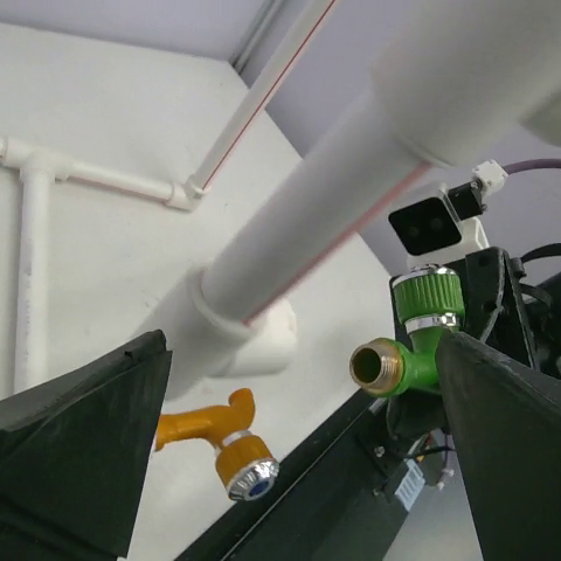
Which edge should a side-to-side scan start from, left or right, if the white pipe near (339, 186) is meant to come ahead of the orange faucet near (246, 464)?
Right
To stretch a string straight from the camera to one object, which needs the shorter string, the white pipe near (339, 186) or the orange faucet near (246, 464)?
The white pipe
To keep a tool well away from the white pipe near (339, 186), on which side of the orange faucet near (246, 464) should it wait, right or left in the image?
Left
